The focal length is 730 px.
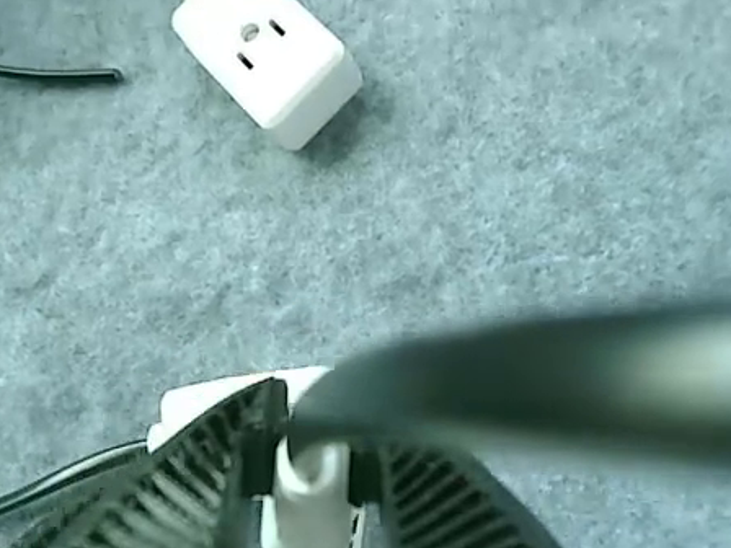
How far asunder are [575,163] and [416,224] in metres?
0.043

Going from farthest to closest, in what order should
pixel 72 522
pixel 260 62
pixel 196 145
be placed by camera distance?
pixel 196 145 → pixel 260 62 → pixel 72 522

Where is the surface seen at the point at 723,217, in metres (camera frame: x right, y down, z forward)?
(0.085, -0.013, 0.176)

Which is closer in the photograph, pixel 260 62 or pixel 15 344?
pixel 260 62

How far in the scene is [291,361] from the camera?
0.644ft

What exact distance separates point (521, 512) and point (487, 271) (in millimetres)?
99

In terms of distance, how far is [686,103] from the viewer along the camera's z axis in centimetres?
18.2

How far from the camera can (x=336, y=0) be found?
0.210 metres

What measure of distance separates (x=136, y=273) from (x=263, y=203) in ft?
0.138

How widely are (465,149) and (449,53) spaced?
1.09 inches

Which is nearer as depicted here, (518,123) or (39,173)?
(518,123)

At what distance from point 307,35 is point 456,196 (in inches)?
2.21

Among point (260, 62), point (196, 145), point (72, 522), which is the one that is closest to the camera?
point (72, 522)

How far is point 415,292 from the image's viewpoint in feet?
0.627

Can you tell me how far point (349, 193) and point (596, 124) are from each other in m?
0.066

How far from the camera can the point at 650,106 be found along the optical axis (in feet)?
0.604

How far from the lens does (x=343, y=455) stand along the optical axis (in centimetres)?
11.1

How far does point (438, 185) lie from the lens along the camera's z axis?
7.63 inches

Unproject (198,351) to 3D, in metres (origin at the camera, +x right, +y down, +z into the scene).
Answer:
(-0.046, 0.021, 0.203)

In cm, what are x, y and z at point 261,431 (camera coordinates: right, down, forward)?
(-1.6, 2.4, 11.2)

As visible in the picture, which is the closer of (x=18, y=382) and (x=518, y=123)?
(x=518, y=123)

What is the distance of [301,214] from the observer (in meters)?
0.201

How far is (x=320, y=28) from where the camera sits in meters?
0.187
